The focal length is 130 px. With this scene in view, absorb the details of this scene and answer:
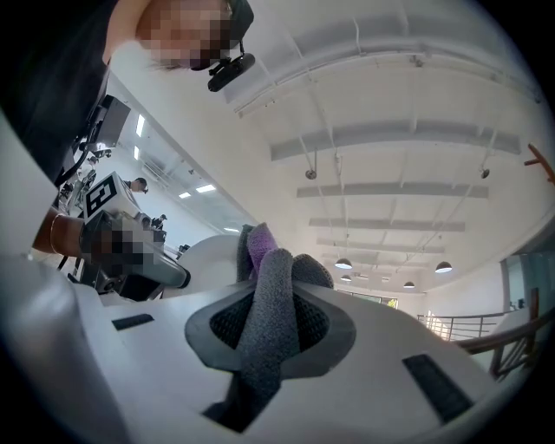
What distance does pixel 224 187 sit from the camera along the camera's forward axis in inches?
81.52

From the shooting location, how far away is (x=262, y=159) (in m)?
2.73

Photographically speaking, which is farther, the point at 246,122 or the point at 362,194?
the point at 362,194

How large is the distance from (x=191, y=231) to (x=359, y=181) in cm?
735.4

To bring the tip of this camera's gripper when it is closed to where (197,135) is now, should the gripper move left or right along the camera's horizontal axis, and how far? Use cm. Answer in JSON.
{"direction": "left", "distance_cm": 110.5}

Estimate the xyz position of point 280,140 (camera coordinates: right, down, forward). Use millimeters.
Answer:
(148, -1659, 2588)

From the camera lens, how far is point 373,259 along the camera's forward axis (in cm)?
529.5

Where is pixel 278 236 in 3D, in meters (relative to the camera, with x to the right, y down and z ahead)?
(0.137, 0.515, 3.513)

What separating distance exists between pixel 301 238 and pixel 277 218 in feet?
5.86

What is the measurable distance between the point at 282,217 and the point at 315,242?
3253mm

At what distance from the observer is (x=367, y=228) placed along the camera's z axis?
387.7 cm

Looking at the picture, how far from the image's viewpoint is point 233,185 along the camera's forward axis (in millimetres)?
2220

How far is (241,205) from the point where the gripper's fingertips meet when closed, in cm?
238.7

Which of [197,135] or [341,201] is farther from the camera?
[341,201]

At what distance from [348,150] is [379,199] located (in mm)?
1922

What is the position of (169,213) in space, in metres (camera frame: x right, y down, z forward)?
(-4.919, -0.162, 5.272)

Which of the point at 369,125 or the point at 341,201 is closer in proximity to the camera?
the point at 369,125

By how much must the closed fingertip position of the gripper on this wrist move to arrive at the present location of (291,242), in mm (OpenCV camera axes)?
(587, 754, 4035)

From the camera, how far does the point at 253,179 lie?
2610mm

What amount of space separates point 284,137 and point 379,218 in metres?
3.79

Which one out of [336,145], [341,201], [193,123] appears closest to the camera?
[193,123]

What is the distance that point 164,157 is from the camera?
411.2 cm

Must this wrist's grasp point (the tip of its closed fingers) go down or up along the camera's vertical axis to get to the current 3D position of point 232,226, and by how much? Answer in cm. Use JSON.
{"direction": "down", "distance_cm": 46.3}

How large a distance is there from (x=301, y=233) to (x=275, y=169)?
257.8cm

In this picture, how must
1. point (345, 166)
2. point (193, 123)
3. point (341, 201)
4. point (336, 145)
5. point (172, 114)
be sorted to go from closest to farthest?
point (172, 114) → point (193, 123) → point (336, 145) → point (345, 166) → point (341, 201)

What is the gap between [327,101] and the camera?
161.9cm

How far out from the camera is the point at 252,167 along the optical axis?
8.397 ft
